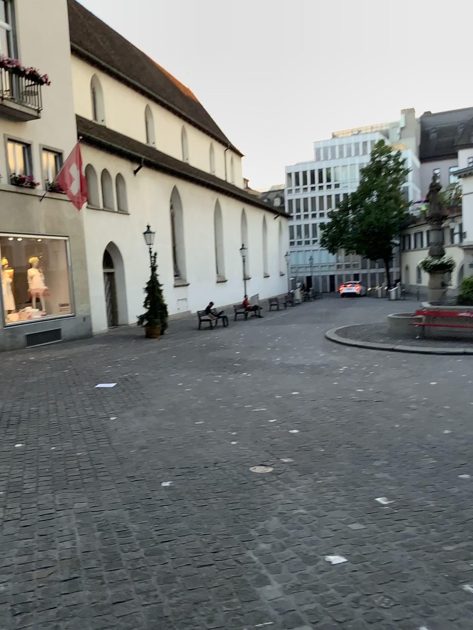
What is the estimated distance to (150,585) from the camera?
8.28ft

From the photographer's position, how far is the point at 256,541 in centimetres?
294

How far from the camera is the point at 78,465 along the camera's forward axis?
4410 mm

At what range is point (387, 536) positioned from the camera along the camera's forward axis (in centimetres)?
299

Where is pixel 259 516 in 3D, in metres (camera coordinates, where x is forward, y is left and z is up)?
(3.28, -0.15, -1.31)

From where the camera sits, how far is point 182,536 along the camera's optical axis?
3.03 meters

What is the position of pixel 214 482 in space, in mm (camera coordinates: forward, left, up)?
(3912, 158, -1304)

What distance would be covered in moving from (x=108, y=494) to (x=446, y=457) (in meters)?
2.79

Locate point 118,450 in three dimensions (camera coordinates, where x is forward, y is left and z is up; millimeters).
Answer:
(4766, 1068, -1297)

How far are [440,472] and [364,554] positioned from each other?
1.60 meters

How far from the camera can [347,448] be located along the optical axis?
4.76m

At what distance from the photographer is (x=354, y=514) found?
3.31 meters

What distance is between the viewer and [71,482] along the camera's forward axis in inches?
158

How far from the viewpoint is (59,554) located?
2859 mm
